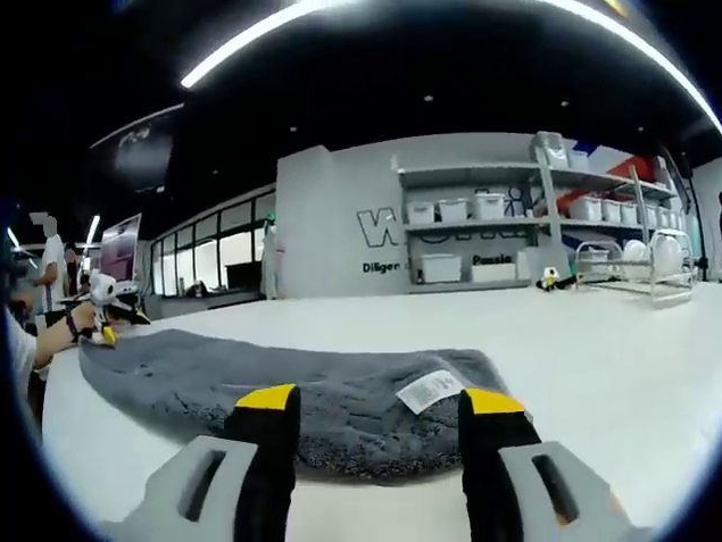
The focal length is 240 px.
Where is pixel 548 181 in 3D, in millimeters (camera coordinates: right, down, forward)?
(1744, -881, 1640)

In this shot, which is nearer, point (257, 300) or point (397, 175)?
point (397, 175)

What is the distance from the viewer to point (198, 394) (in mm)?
182

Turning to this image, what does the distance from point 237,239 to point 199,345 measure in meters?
4.317

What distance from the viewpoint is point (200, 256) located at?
4467 millimetres

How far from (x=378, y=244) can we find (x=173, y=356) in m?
2.633

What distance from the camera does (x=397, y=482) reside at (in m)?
0.092

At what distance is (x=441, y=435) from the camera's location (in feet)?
0.390

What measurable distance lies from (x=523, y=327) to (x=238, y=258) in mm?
4551

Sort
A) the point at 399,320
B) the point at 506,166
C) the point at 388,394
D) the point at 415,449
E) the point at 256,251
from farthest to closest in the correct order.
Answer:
the point at 256,251 → the point at 506,166 → the point at 399,320 → the point at 388,394 → the point at 415,449

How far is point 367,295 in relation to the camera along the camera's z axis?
9.437ft

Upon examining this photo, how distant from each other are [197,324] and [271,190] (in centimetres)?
374.2

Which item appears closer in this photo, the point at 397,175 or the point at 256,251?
the point at 397,175

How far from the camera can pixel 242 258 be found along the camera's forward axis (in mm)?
4034

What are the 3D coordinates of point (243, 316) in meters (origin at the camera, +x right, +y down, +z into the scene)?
(-0.409, 0.153, 0.757)

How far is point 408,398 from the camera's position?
0.151 metres

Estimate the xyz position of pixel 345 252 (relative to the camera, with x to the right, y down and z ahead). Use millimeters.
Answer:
(-194, -222, 2931)

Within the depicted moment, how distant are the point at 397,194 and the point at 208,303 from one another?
8.016ft

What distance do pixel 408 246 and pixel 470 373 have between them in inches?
97.88

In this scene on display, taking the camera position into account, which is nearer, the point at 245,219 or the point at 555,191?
the point at 555,191

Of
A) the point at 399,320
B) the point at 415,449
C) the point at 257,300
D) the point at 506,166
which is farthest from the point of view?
the point at 257,300

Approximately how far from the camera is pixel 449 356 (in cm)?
26.1

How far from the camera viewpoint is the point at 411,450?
0.366 feet
